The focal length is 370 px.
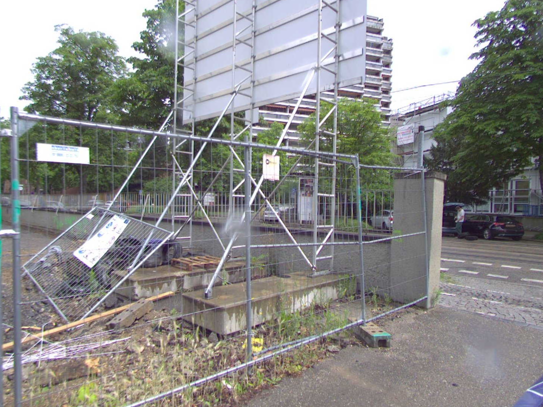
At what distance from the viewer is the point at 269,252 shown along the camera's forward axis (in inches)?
304

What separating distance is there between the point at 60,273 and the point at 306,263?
471 cm

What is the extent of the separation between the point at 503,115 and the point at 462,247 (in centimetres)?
924

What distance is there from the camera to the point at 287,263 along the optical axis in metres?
7.43

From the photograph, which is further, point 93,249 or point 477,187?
point 477,187

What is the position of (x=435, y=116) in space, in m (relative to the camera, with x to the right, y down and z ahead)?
(16.53, -8.53, 39.54)

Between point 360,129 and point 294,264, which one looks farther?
point 360,129

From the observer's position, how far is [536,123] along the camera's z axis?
2144 cm

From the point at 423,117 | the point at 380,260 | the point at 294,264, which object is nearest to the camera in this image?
the point at 380,260

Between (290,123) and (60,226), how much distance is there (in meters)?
14.7

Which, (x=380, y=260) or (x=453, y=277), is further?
(x=453, y=277)

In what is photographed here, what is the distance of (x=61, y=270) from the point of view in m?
7.01

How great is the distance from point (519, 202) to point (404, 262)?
1311 inches

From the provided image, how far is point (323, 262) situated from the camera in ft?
22.6

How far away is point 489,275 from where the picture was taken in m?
10.2

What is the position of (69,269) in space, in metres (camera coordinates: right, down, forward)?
(-3.98, 1.25, 7.03)

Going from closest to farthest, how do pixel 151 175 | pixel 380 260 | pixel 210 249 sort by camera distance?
pixel 380 260, pixel 210 249, pixel 151 175

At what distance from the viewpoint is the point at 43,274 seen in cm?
633

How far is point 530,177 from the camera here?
3259 centimetres

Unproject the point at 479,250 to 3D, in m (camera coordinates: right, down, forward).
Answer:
(8.00, 1.76, 15.20)

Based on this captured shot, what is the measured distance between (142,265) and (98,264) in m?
0.78

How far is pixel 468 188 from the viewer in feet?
89.0

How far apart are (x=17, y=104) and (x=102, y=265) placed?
459 cm
